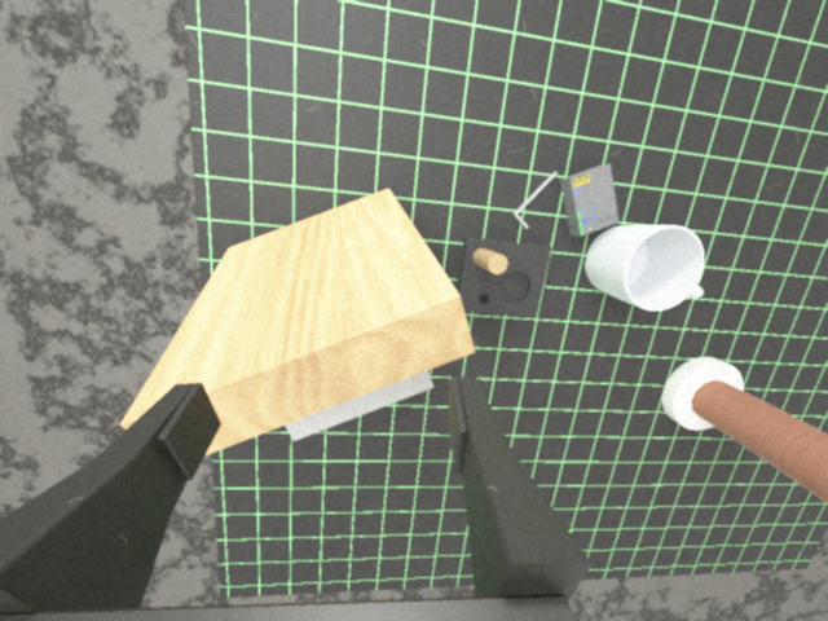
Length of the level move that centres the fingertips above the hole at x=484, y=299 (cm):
12.9cm
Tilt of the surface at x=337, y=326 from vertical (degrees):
17°
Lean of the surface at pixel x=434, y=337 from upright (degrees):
73°
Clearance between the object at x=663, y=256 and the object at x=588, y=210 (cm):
0.6cm
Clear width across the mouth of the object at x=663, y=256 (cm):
7.3cm
